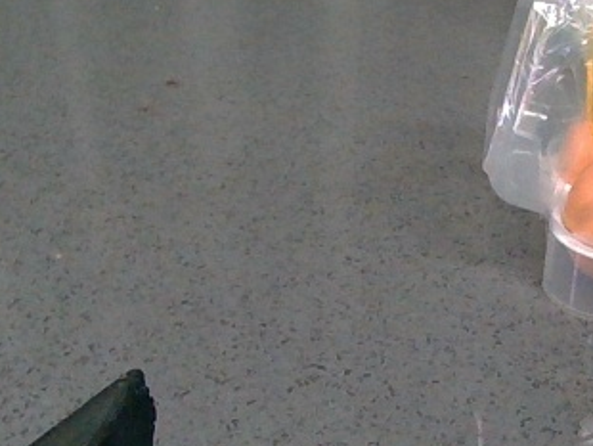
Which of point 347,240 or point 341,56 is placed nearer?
point 347,240

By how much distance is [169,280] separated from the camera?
1.096ft

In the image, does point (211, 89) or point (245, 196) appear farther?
point (211, 89)

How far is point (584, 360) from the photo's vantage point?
28.1 cm

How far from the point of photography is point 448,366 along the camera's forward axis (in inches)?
11.05

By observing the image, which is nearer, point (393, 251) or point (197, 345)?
point (197, 345)

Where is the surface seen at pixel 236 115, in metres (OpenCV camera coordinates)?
(-0.036, -0.066, 0.485)

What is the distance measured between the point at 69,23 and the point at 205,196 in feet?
1.071

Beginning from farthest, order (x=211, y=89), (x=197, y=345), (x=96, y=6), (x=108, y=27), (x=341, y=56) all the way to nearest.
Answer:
(x=96, y=6)
(x=108, y=27)
(x=341, y=56)
(x=211, y=89)
(x=197, y=345)

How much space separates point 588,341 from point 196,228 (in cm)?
18.6

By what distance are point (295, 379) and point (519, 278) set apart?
0.115 meters

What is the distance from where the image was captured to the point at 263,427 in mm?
258

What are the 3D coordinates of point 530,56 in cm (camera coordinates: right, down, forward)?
(8.4, -5.9, 26.6)

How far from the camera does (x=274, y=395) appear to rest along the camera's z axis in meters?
0.271

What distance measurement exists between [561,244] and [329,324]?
9.8 centimetres

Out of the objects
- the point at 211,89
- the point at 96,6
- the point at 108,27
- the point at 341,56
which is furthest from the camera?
the point at 96,6

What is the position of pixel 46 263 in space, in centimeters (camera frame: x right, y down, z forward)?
(-10.7, 1.8, 34.8)

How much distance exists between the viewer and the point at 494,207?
1.256 ft

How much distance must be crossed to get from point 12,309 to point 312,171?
0.557ft

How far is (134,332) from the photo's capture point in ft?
0.997

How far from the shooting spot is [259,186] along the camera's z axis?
405 mm

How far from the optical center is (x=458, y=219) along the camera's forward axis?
1.227ft

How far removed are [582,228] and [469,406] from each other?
87 millimetres
